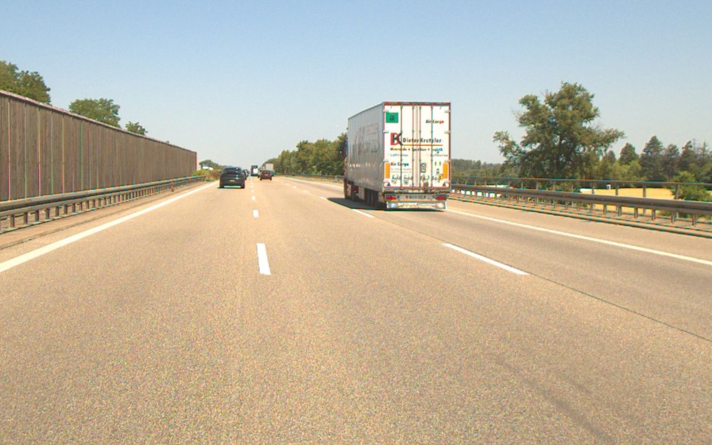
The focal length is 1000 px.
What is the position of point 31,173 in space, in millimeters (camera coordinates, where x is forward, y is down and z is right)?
(29553, -1380, -9760)

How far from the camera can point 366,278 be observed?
45.5ft

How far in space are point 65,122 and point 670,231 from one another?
20698mm

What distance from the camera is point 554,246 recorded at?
2018 centimetres

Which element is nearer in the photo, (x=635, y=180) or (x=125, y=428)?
(x=125, y=428)

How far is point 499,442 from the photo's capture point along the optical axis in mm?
5717

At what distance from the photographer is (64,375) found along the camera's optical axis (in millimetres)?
7262

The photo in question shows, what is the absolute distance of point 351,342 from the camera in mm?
8734

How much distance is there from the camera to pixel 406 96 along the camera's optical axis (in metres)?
36.7

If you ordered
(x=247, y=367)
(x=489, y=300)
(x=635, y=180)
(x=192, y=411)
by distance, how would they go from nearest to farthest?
(x=192, y=411), (x=247, y=367), (x=489, y=300), (x=635, y=180)

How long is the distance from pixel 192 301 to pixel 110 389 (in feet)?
14.7

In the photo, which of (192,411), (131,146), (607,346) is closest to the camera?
(192,411)

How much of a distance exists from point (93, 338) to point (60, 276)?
17.6 feet

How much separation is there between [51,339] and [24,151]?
21.1m

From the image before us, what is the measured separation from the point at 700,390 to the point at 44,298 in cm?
750

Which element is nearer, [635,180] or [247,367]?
[247,367]

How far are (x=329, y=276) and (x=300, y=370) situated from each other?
255 inches

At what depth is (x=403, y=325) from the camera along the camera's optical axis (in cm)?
981

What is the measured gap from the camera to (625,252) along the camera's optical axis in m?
19.2

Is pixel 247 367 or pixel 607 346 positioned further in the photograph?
pixel 607 346

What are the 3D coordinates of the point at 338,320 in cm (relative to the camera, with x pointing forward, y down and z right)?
(1005, 93, -18)

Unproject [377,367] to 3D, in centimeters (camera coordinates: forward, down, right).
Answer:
(787, 107, 16)

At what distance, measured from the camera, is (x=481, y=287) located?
13.0 m
